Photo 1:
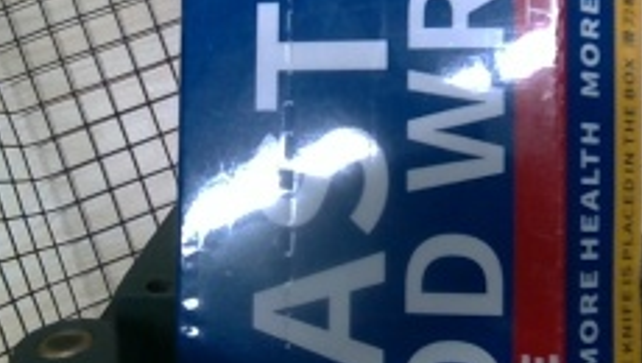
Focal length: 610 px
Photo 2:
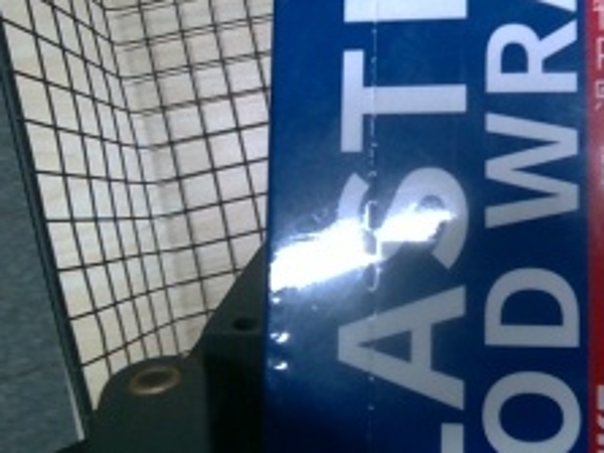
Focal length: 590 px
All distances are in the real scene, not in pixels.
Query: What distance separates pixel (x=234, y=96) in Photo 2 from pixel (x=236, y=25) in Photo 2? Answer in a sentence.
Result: Measured point to point, pixel (x=234, y=96) in Photo 2 and pixel (x=236, y=25) in Photo 2 are 26 mm apart.
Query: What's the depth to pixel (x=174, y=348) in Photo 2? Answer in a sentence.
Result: The distance between the lens and pixel (x=174, y=348) in Photo 2 is 231 mm.
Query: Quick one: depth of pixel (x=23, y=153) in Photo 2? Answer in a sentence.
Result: In camera coordinates, pixel (x=23, y=153) in Photo 2 has a depth of 166 mm.
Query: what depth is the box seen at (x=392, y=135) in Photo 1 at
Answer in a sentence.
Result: The camera sees the box seen at (x=392, y=135) in Photo 1 at a depth of 70 mm.
